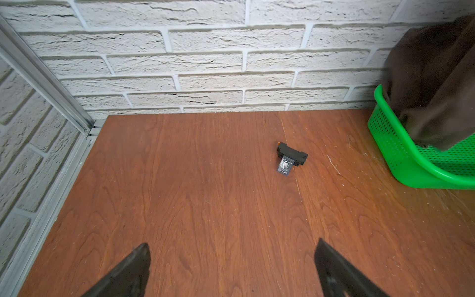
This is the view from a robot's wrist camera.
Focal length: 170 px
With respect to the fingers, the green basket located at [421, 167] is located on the right.
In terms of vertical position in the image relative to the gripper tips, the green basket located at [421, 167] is further up.
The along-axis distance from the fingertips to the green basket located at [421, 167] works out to 22.1 cm.
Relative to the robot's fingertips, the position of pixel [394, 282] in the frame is lower.
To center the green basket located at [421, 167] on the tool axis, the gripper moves 37.4 cm to the right and 8.5 cm down.
